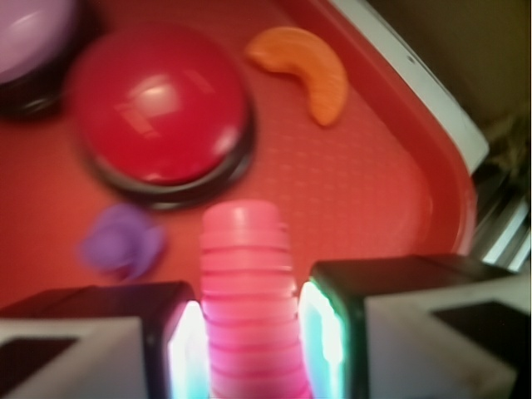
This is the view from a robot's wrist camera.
the pink button at (29, 34) camera distance (centimeters): 11.0
the duck at (123, 241) width, estimated (centimeters): 3.0
estimated 3D distance, the red button at (159, 103) to the duck at (123, 241) (centimeters): 5.9
distance from camera to the duck at (123, 241) (centimeters): 11.2
the red button at (159, 103) range from camera (centimeters): 11.2
